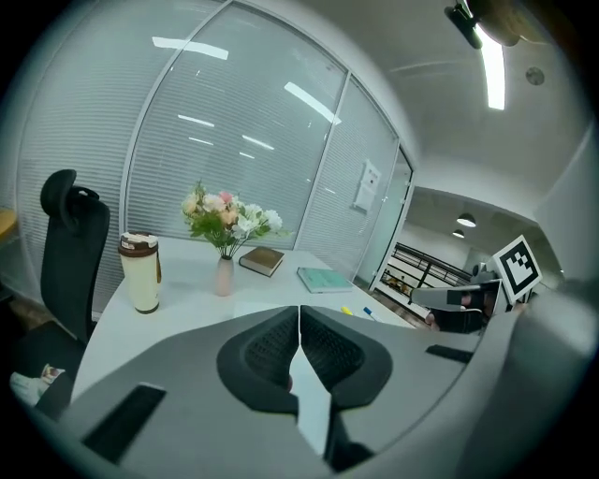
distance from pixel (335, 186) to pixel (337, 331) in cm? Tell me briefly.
Looks like 121.2 centimetres.
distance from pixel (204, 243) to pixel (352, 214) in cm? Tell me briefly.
Looks like 130.1 centimetres.
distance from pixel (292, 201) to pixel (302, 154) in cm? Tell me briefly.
Looks like 33.3 centimetres.
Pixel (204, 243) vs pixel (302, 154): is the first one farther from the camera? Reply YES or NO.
NO
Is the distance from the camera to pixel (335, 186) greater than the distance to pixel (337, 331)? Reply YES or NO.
YES
